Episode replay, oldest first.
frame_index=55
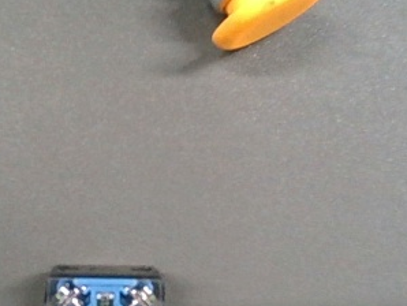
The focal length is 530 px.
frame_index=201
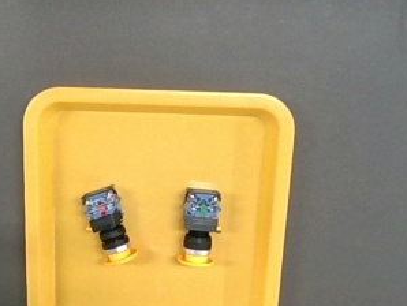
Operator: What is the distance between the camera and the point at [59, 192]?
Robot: About 54.3 centimetres
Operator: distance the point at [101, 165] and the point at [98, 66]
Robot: About 10.0 centimetres
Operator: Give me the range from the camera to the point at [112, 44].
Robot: About 53.1 centimetres
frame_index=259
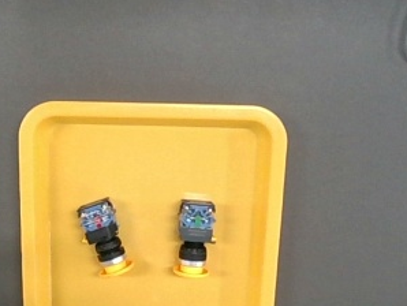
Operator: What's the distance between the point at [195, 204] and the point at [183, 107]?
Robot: About 9.8 centimetres
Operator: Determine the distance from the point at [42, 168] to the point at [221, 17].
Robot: About 23.3 centimetres
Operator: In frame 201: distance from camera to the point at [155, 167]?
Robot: About 55.0 centimetres
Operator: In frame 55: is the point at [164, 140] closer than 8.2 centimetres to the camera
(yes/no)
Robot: No
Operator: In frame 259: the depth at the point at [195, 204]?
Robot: About 54.0 centimetres
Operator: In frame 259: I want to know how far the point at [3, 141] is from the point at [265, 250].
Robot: About 29.4 centimetres
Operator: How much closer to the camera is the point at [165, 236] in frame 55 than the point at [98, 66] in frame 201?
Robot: 35.7 centimetres
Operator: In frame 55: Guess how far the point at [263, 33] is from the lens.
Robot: About 17.7 centimetres
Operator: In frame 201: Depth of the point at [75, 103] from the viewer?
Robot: About 51.4 centimetres
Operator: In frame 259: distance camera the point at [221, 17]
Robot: About 54.3 centimetres
